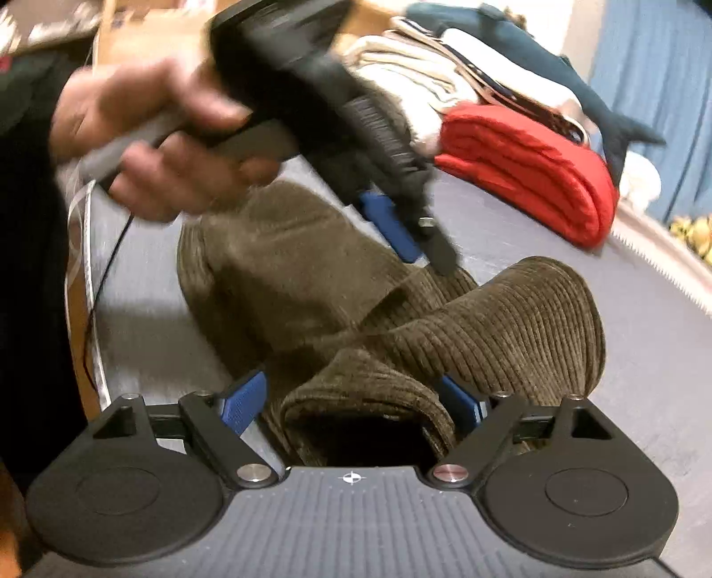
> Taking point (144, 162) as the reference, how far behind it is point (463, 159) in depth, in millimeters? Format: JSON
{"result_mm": 838}
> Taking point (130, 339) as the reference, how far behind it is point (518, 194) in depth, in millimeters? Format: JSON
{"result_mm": 648}
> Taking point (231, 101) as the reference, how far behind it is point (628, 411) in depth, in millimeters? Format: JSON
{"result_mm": 183}
